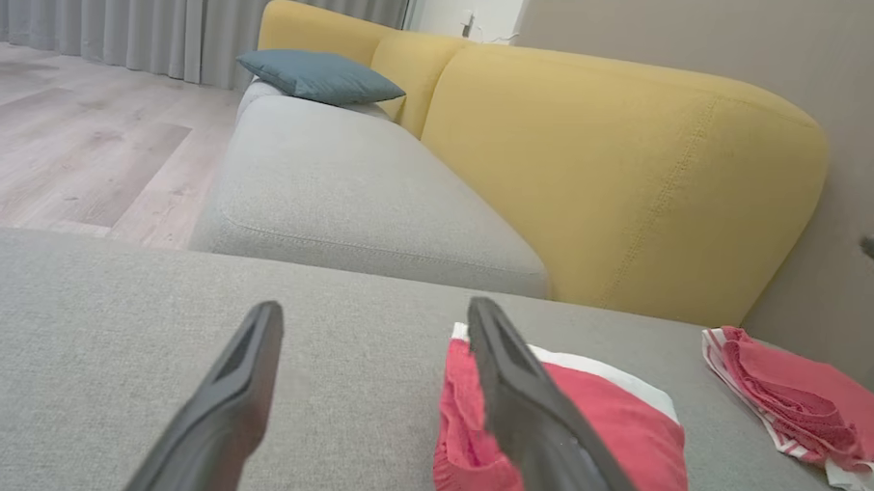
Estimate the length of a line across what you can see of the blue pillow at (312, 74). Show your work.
Physical size ~ 65.2 cm
Opposite edges: (237, 58), (404, 94)
Size in the image = sqrt((404 - 237)**2 + (94 - 58)**2) = 171 px
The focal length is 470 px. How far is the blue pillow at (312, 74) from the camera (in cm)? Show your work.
Distance from the camera = focal length * physical size / size in the image = 470 * 65.2 / 171 = 179.2 cm
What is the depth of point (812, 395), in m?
0.374
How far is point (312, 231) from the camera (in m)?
0.655
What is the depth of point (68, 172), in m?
1.455
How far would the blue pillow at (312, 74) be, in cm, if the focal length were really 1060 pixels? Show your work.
Distance from the camera = focal length * physical size / size in the image = 1060 * 65.2 / 171 = 404.2 cm
